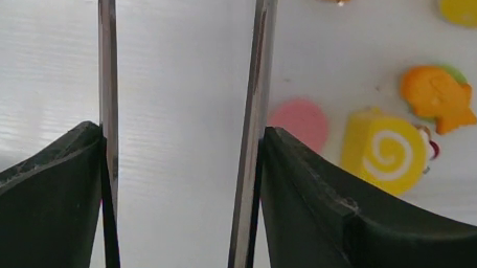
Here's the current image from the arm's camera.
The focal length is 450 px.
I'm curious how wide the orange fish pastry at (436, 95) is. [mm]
34

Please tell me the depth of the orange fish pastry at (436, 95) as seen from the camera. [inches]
12.4

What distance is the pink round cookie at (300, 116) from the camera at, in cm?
33.3

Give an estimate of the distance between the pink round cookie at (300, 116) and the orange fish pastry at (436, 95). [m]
0.094

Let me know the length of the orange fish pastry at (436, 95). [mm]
63

